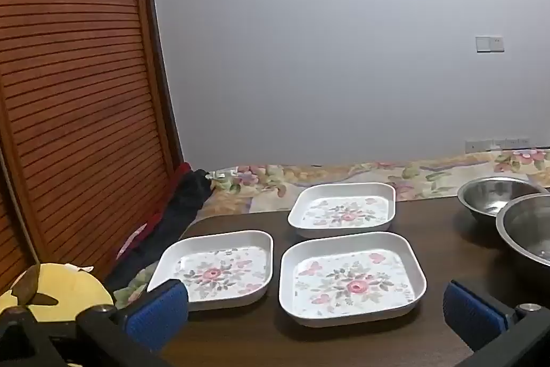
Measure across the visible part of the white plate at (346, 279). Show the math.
Actual size ≈ 15.3 cm
Opposite edges: (279, 288), (421, 270)
Size in the image = √((421 - 279)² + (288 - 270)²) = 143 px
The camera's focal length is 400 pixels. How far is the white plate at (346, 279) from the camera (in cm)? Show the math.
Distance from the camera = focal length · actual size / size in the image = 400 · 15.3 / 143 = 42.8 cm
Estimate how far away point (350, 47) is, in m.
2.042
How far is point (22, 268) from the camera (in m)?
0.656
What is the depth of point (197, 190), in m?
1.285
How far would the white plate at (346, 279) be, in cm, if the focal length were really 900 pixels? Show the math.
Distance from the camera = focal length · actual size / size in the image = 900 · 15.3 / 143 = 96.3 cm
